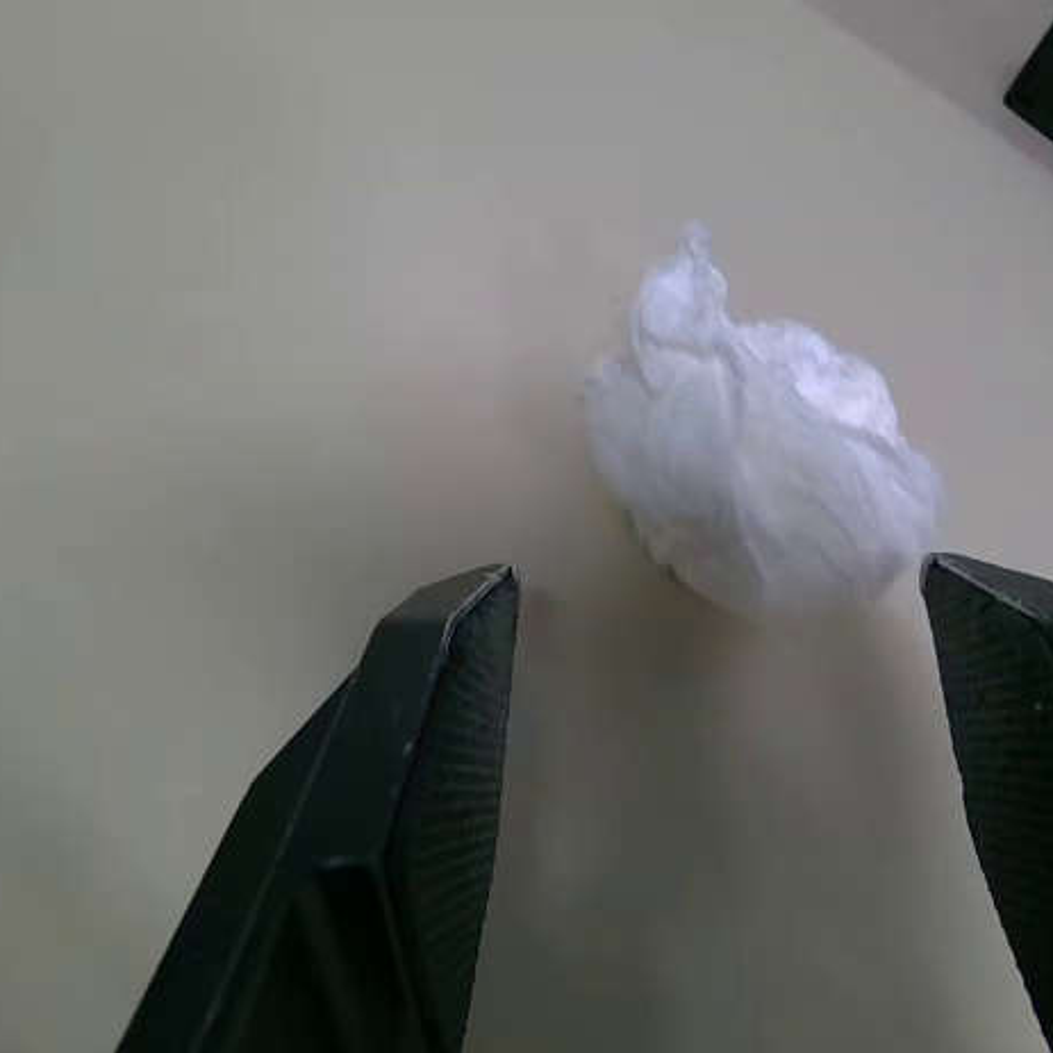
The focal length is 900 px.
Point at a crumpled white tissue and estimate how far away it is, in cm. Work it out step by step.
Position in the image: (758, 455)
Opposite edges: (617, 348), (901, 573)
Apparent span = √((901 - 617)² + (573 - 348)²) = 362 px
Actual span ≈ 4.3 cm
Depth = focal length · actual span / apparent span = 900 · 4.3 / 362 = 10.7 cm
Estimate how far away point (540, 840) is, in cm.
9.4
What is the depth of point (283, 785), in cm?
6.4
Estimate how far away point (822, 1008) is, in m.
0.091
